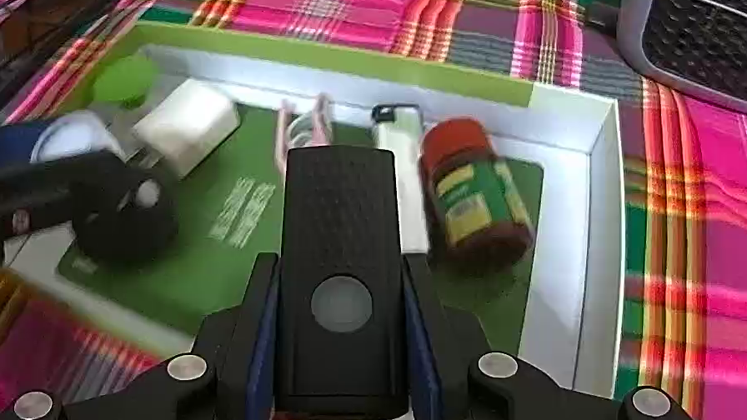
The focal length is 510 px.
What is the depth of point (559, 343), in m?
0.160
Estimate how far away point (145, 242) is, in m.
0.190
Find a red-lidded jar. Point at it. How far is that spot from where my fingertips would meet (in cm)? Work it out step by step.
Where the fingertips would meet: pixel (339, 280), depth ≈ 12.9 cm
Red-lidded jar: pixel (474, 194), depth ≈ 17.1 cm
Forward = object depth - fingertip depth = 17.1 - 12.9 = 4.2 cm
Right of the fingertips ≈ 4.7 cm
Down from the fingertips ≈ -1.8 cm
Total distance = √(forward² + right² + down²) = √(4.2² + 4.7² + (-1.8)²) = 6.6 cm
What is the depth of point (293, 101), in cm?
24.9
